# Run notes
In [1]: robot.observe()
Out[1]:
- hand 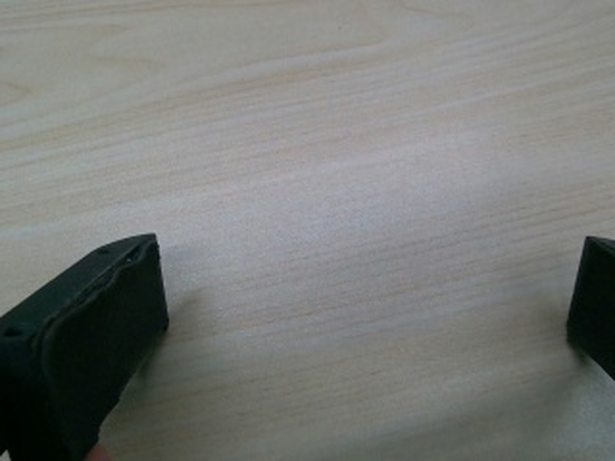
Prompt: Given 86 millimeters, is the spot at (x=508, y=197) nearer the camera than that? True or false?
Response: False.

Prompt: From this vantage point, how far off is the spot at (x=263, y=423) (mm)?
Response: 90 millimeters.

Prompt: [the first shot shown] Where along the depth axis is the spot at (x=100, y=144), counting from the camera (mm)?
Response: 124 millimeters.

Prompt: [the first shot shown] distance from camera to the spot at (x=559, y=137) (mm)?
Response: 117 millimeters.

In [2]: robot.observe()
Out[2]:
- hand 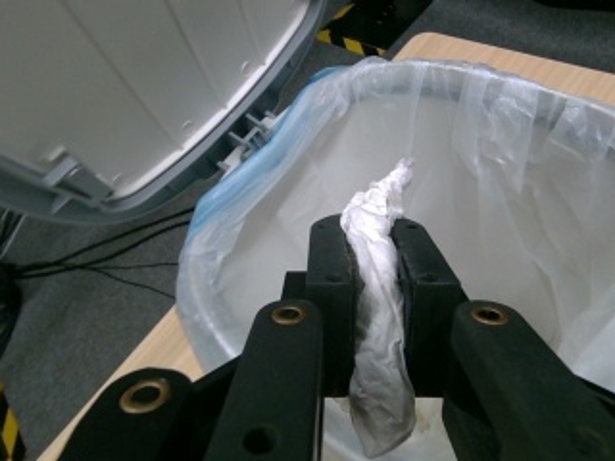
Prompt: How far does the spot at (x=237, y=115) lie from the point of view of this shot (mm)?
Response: 229 millimeters.

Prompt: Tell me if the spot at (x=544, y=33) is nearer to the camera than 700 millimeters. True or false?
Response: False.

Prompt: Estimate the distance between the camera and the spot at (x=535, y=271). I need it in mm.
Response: 270 millimeters.

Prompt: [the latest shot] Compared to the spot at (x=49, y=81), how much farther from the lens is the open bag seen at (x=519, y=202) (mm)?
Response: 85 millimeters.

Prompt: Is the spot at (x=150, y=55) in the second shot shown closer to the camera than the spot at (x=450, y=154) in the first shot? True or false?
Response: False.

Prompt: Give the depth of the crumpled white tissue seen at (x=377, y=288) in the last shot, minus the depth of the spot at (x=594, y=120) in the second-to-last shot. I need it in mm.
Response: -30 millimeters.

